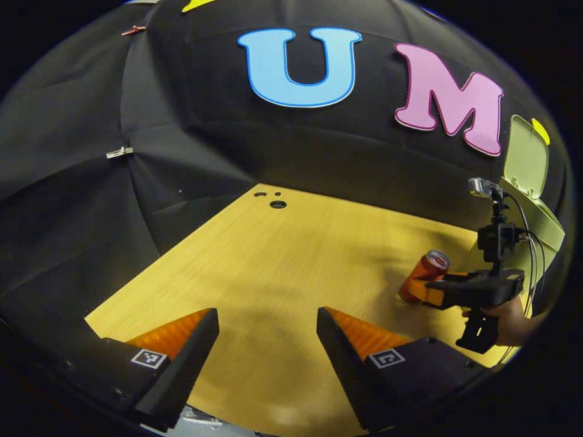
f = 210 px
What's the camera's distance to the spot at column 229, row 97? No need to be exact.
approximately 20 in

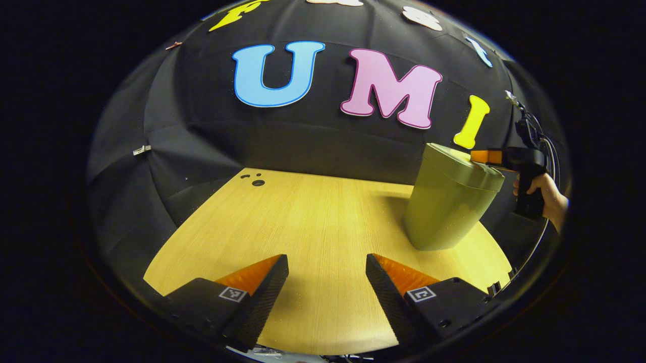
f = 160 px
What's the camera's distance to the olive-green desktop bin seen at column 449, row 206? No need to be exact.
approximately 11 in

